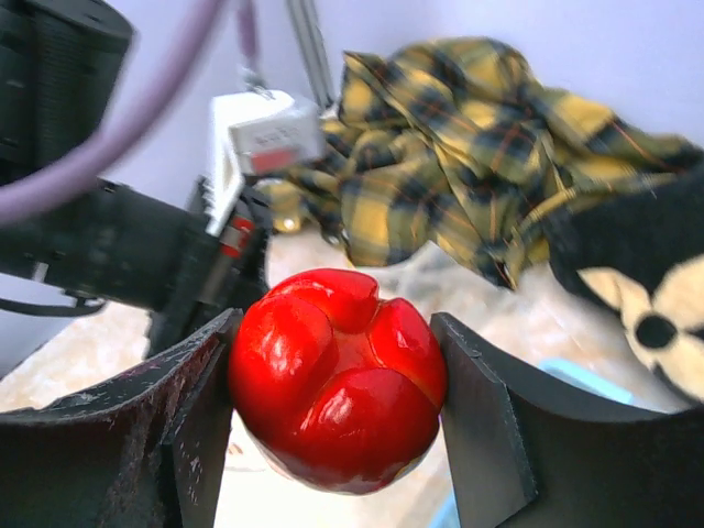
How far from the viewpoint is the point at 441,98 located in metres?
0.57

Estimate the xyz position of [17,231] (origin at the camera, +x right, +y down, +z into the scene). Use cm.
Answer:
(-13.8, -1.5, 17.5)

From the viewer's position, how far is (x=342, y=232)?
1.827ft

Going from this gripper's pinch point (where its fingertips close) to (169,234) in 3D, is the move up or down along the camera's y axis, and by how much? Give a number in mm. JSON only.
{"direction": "up", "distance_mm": 36}

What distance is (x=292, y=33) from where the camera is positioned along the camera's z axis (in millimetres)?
761

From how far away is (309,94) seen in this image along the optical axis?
0.84 metres

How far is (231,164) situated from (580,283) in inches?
13.87

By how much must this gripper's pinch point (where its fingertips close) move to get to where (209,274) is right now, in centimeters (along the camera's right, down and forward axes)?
(-6.5, -1.7, 5.9)

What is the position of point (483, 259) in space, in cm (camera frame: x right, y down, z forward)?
(14.9, -1.0, 48.8)

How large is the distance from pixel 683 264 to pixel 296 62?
0.70 m

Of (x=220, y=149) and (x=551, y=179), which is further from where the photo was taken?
(x=551, y=179)

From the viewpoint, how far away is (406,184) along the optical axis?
542mm

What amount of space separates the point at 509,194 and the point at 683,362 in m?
0.25

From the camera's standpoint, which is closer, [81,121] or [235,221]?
[81,121]

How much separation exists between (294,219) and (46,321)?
1.311ft

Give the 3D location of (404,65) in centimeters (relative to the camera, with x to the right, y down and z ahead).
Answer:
(7.8, -30.1, 63.8)

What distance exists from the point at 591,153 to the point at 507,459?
1.785 ft

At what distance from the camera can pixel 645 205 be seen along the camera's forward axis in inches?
13.52

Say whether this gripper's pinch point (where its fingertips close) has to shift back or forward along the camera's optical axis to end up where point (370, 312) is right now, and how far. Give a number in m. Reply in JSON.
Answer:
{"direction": "back", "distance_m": 0.024}

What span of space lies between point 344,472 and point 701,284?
333 mm

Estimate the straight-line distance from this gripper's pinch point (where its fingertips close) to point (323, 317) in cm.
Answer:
3.5

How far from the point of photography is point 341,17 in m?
0.72

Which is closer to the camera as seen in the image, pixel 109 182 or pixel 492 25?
pixel 109 182

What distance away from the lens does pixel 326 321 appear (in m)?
0.11

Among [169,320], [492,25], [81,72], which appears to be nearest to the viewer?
[81,72]

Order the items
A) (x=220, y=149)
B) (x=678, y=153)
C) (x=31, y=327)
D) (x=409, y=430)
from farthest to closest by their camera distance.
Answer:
(x=31, y=327) → (x=678, y=153) → (x=220, y=149) → (x=409, y=430)

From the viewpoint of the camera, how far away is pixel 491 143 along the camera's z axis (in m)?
0.49
